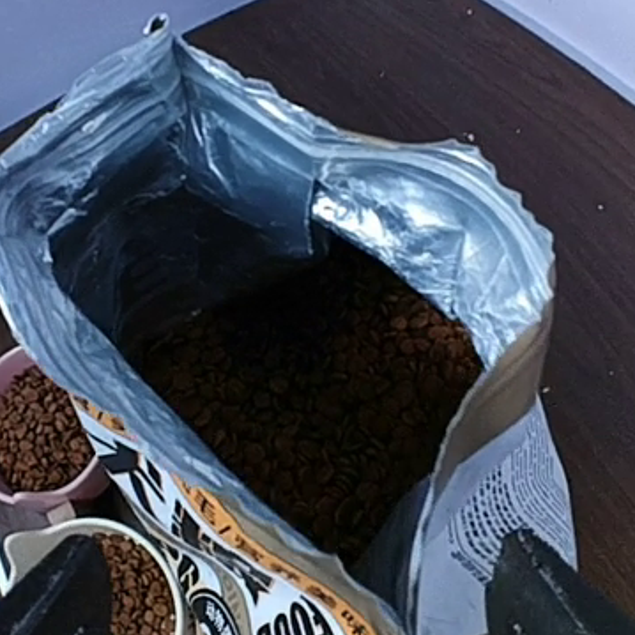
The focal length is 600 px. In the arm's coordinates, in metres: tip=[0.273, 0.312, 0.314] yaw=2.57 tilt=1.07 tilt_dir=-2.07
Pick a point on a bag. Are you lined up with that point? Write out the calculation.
Bag: at (175, 184)
Spot straight below the gripper: (363, 619)
Offset right in the picture ≈ -0.052 m
Offset up in the picture ≈ 0.144 m
Picture right, in the arm's axes = (cos(yaw), sin(yaw)) = (cos(2.57), sin(2.57)) = (-0.841, 0.541)
Picture up, in the arm's axes = (-sin(yaw), cos(yaw)) = (-0.541, -0.841)
Move = offset right × picture right + offset up × picture up = -0.052 × (-0.841, 0.541) + 0.144 × (-0.541, -0.841) = (-0.034, -0.149) m
New position = tip + move = (0.273, 0.312) + (-0.034, -0.149) = (0.239, 0.163) m
Length of the move = √((-0.034)² + (-0.149)²) = 0.153 m
Lined up (within 0.02 m)? 0.153 ≥ 0.02, so no
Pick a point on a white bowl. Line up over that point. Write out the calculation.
White bowl: at (25, 547)
Spot straight below the gripper: (363, 619)
Offset right in the picture ≈ -0.210 m
Offset up in the picture ≈ 0.035 m
Picture right, in the arm's axes = (cos(yaw), sin(yaw)) = (cos(2.57), sin(2.57)) = (-0.841, 0.541)
Picture up, in the arm's axes = (-sin(yaw), cos(yaw)) = (-0.541, -0.841)
Move = offset right × picture right + offset up × picture up = -0.210 × (-0.841, 0.541) + 0.035 × (-0.541, -0.841) = (0.158, -0.143) m
New position = tip + move = (0.273, 0.312) + (0.158, -0.143) = (0.431, 0.169) m
Length of the move = √(0.158² + (-0.143)²) = 0.213 m
Lined up before the move (within 0.02 m)? 0.213 ≥ 0.02, so no
